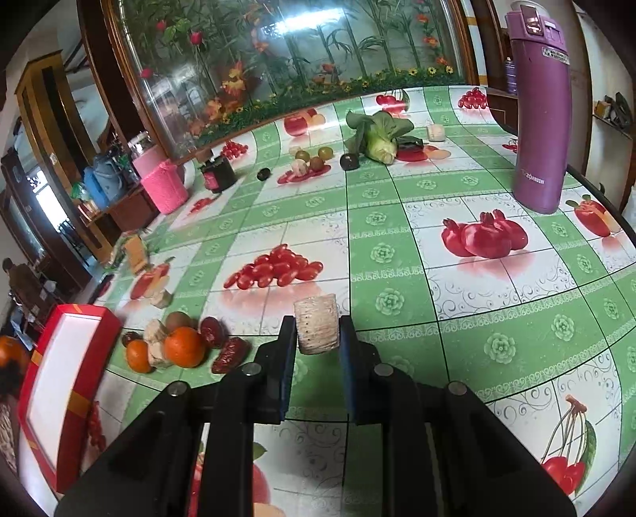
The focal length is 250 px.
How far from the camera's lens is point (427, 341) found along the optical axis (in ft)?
0.436

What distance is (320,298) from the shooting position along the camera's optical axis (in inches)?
4.64

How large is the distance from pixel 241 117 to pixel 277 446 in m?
1.371

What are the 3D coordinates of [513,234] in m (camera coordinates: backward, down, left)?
(-0.166, -0.025, -0.178)

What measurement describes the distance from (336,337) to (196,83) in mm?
1453

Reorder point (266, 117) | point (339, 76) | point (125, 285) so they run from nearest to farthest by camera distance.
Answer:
point (125, 285), point (339, 76), point (266, 117)

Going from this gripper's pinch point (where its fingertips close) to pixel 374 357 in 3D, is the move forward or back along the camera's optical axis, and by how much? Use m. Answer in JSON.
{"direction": "back", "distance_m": 0.042}

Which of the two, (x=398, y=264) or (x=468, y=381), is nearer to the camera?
(x=468, y=381)

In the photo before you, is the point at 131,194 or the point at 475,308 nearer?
the point at 475,308

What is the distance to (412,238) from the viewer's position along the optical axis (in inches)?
7.83

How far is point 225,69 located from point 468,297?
1383 mm

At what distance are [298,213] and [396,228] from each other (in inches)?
4.57

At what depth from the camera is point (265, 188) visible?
0.368 meters

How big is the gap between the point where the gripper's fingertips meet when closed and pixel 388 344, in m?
0.048

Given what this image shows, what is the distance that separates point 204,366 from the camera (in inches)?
6.41

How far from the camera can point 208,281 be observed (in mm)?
235

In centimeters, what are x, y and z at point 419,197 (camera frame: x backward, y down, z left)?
(-23.8, -6.9, -11.0)

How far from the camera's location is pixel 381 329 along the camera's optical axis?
149 millimetres

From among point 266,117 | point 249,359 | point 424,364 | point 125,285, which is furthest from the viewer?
point 266,117

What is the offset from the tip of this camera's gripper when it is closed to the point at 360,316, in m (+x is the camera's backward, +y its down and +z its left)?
(-0.031, 0.000, -0.029)

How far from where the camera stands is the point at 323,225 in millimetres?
245

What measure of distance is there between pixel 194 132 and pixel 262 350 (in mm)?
1466

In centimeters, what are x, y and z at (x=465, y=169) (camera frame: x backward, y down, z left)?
(-25.9, -12.1, -19.6)

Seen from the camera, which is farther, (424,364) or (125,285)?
(125,285)

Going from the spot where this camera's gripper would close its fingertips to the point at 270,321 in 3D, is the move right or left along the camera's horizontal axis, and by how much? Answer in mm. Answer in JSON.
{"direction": "left", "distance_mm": 35}

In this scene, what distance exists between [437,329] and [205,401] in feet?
0.438

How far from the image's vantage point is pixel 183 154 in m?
1.213
